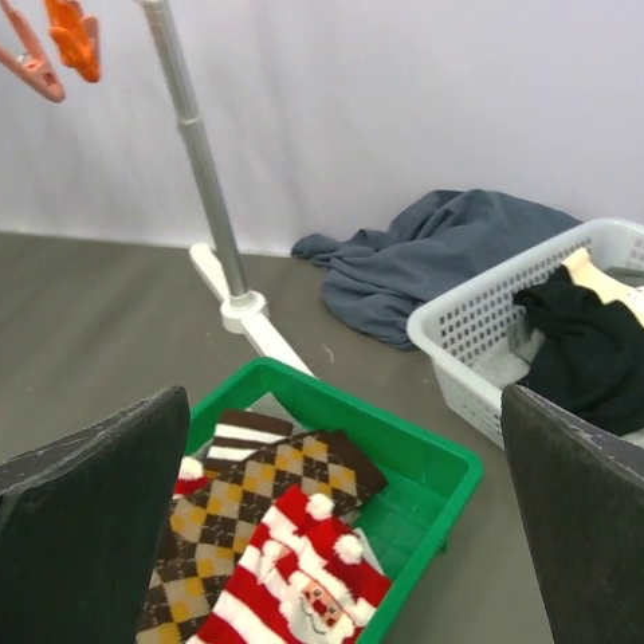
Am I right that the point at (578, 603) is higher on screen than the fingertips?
no
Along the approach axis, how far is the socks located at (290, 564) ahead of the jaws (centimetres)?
around 2.8 cm
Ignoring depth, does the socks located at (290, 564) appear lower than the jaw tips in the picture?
yes
